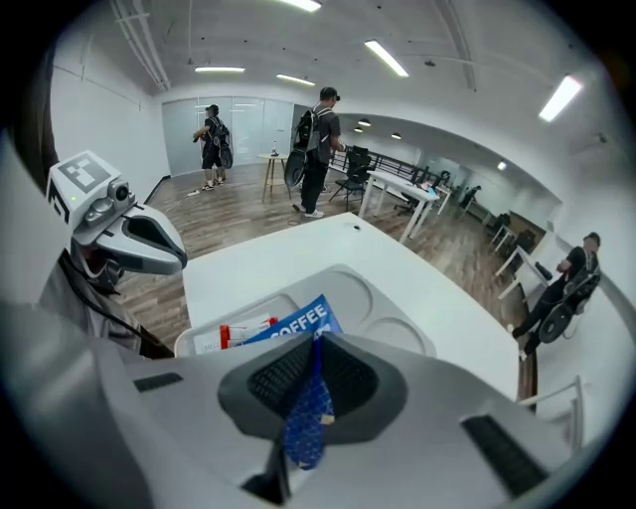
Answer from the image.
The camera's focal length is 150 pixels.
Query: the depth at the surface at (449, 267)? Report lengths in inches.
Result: around 69.7 inches
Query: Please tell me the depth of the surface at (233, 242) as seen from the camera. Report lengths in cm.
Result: around 146.6 centimetres
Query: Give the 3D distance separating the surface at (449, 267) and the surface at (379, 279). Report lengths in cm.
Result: around 224.8 centimetres
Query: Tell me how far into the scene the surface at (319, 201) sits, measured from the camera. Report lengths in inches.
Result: around 100.5 inches
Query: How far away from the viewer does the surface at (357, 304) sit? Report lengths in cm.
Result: around 19.2 centimetres
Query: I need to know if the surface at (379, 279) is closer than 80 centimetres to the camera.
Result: yes
